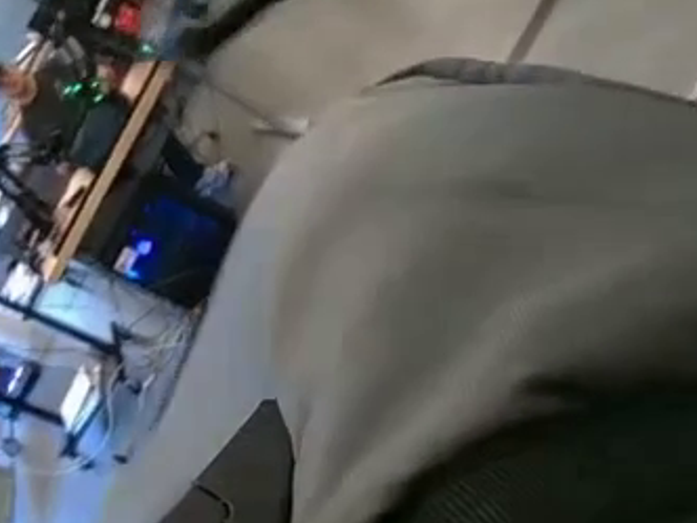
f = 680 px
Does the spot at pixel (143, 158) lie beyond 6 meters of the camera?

No

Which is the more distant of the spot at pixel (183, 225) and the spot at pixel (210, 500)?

spot at pixel (183, 225)

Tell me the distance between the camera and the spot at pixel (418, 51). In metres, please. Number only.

2.68

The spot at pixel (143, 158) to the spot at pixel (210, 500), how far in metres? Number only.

3.18

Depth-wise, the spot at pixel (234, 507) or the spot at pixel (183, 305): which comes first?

spot at pixel (234, 507)

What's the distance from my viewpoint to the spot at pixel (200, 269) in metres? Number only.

3.13

